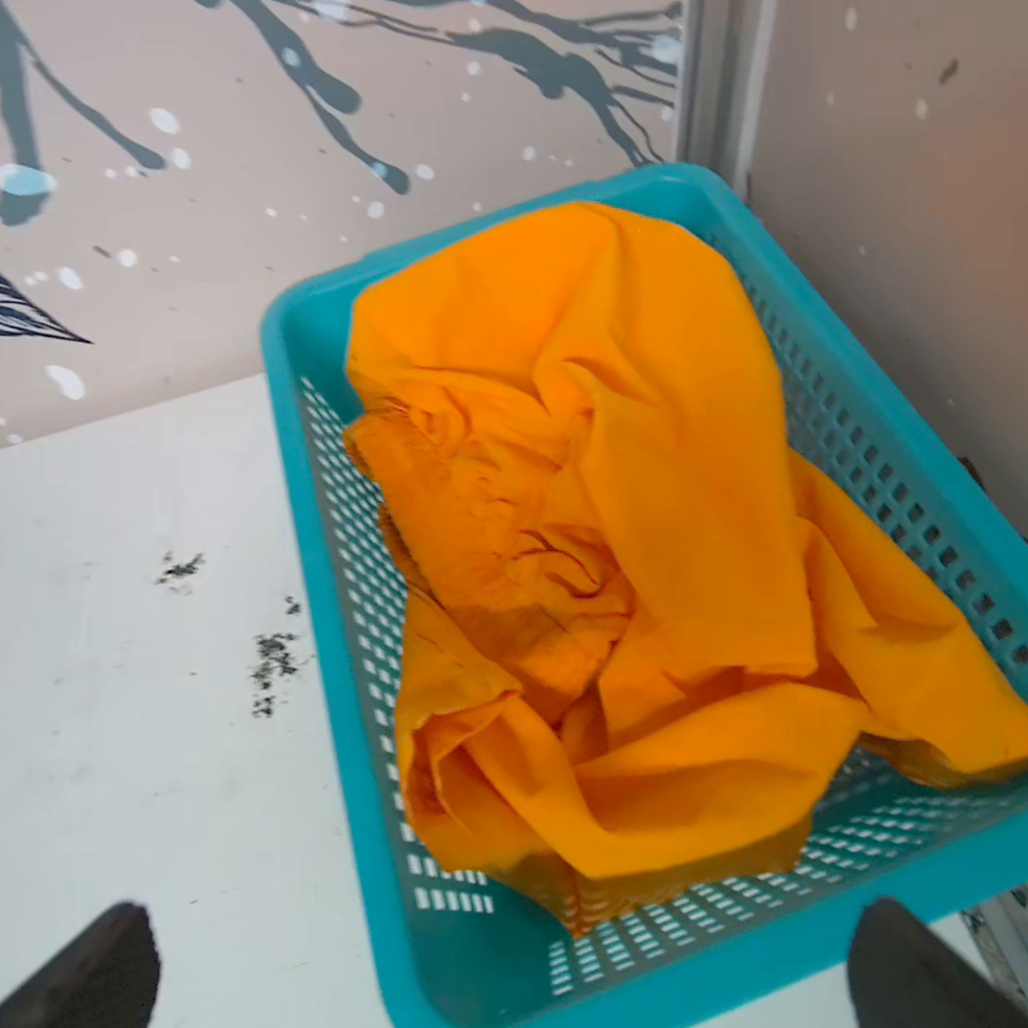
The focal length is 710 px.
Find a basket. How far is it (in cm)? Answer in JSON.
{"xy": [504, 998], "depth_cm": 22.8}
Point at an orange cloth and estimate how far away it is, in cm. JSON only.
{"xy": [671, 623], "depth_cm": 29.3}
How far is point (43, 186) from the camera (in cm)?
40.2
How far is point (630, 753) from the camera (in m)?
0.296
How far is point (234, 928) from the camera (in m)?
0.323
